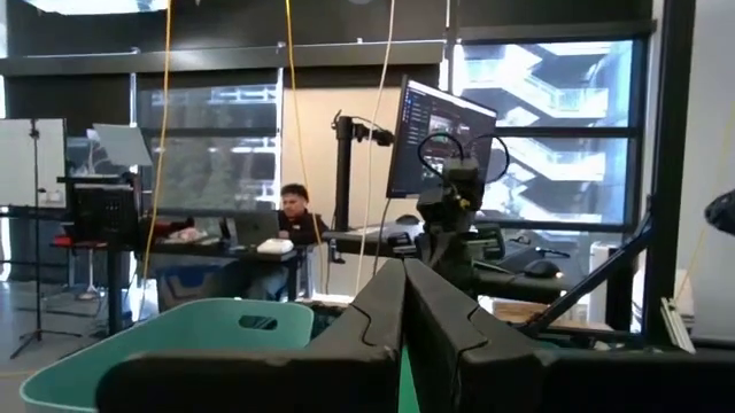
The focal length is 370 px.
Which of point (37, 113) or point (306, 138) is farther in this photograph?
point (37, 113)

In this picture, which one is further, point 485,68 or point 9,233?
point 9,233

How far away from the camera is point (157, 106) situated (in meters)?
3.32

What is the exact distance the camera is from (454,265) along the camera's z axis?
56.3cm

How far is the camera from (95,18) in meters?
3.30

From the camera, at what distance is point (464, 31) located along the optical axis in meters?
2.91

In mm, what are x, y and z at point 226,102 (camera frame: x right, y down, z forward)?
(-1262, -945, 3249)

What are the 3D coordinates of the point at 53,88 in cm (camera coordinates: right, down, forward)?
(-293.5, -112.4, 340.3)

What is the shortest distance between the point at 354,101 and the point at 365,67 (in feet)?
0.96

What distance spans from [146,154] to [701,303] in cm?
432.8

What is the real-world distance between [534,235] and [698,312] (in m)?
1.13

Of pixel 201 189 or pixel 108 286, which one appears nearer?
pixel 108 286

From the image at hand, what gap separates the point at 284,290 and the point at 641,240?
225.9 cm

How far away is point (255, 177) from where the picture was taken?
3260mm

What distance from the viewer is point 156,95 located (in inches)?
130.57

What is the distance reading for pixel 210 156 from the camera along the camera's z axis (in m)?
3.31

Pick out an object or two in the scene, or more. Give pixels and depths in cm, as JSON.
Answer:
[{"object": "desk", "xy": [244, 251], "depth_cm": 212.8}]

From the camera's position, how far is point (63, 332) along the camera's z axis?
8.915ft
